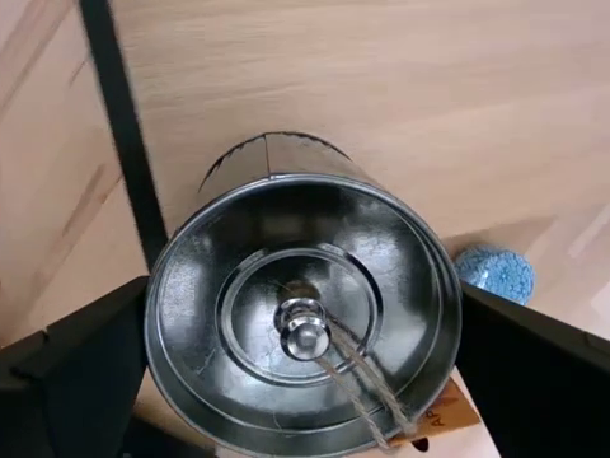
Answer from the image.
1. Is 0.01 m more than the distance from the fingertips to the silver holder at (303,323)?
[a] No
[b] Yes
a
